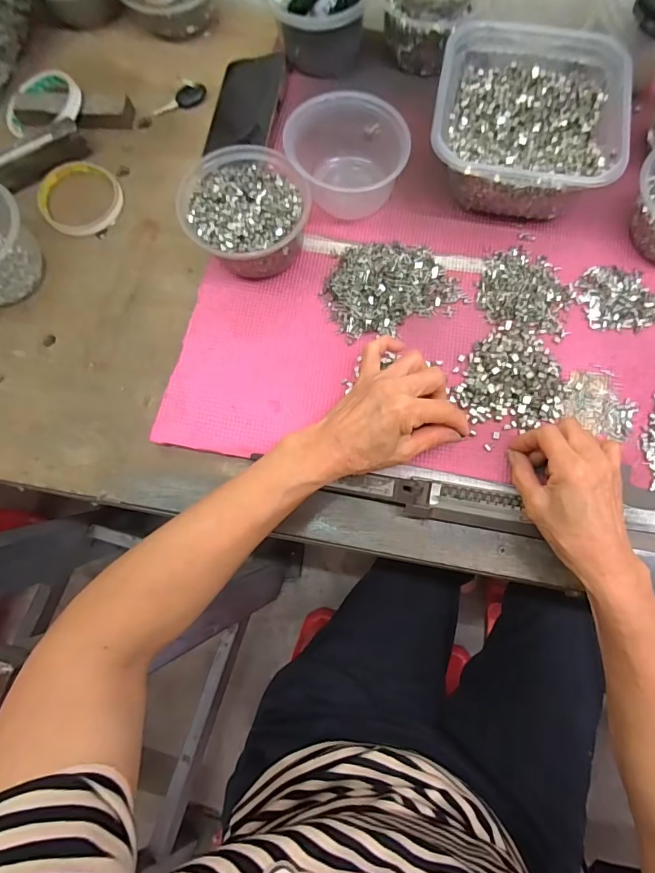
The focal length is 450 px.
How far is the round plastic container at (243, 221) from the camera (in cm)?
42.4
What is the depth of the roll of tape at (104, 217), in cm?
47.0
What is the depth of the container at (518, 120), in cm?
44.1
